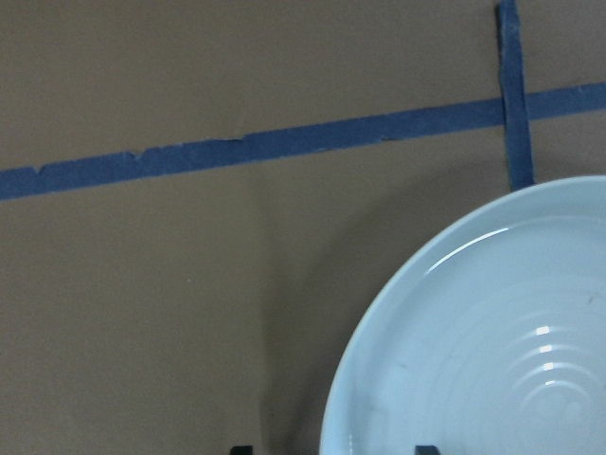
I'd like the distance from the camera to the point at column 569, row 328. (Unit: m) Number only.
0.168

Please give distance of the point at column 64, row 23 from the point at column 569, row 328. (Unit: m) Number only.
0.216

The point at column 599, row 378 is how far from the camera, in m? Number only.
0.169

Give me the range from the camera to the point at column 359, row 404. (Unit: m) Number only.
0.161

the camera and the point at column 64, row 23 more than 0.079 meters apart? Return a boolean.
true

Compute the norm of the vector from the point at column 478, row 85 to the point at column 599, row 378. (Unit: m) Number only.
0.121

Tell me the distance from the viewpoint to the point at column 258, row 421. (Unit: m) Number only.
0.166

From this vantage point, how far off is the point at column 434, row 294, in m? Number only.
0.163

